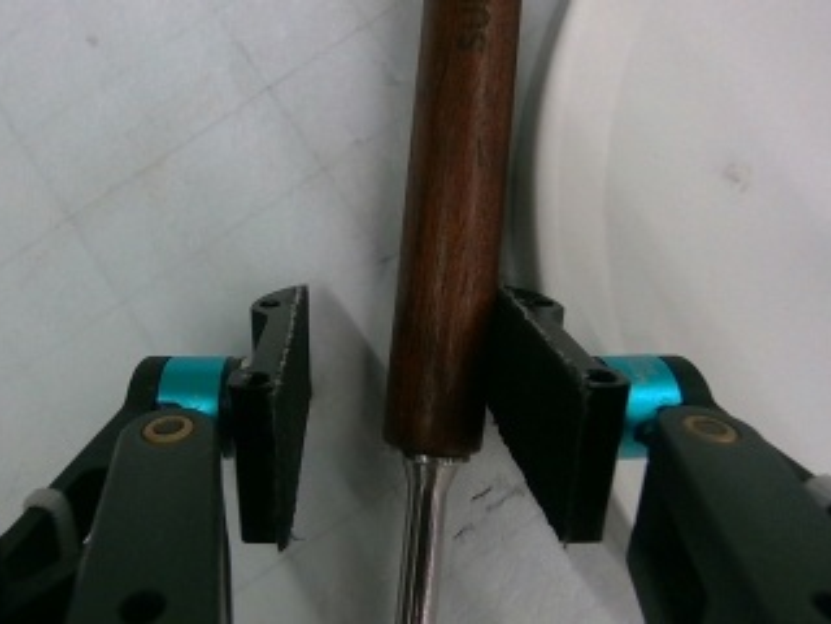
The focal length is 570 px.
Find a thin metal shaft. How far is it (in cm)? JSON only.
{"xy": [429, 471], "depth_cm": 8.4}
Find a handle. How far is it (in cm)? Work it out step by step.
Position in the image: (479, 102)
Endpoints: (403, 221), (499, 230)
Apparent size = √((499 - 403)² + (230 - 221)²) = 96 px
Physical size ≈ 1.6 cm
Distance from the camera = focal length · physical size / apparent size = 570 · 1.6 / 96 = 9.5 cm
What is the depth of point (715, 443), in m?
0.062
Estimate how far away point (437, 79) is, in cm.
9.7
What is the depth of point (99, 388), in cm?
10.9
